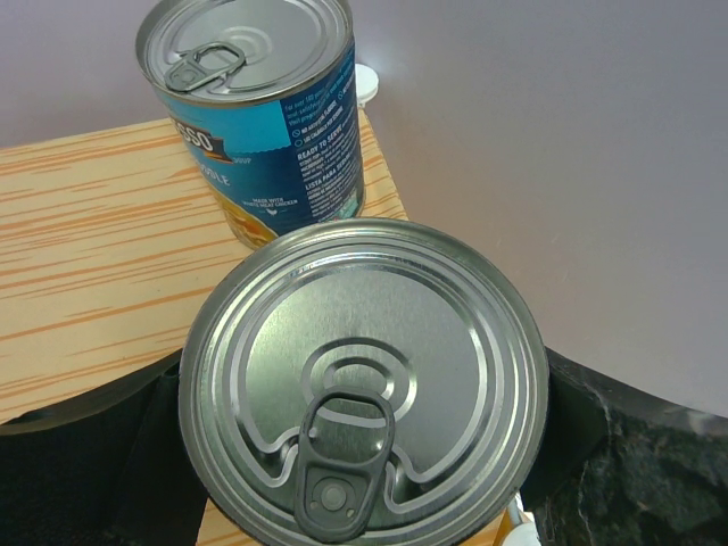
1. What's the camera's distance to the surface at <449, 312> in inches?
About 3.8 inches
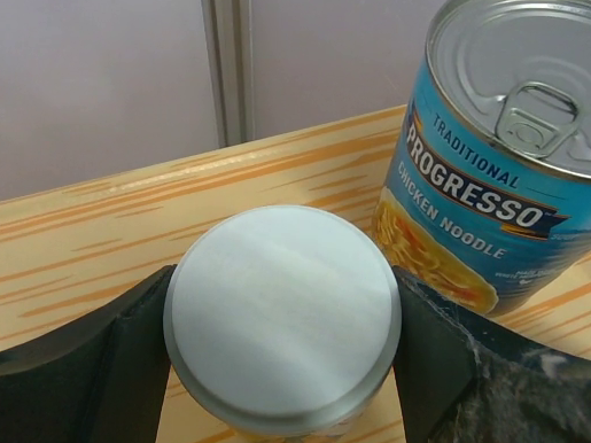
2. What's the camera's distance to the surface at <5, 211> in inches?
About 8.5 inches
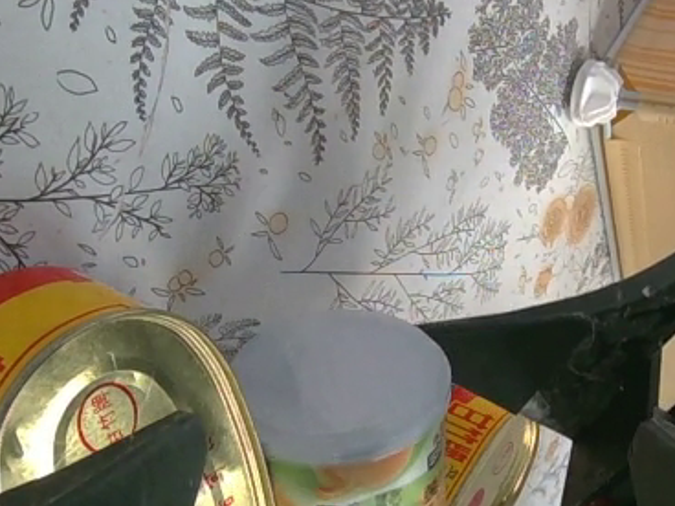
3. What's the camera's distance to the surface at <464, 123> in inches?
About 12.7 inches
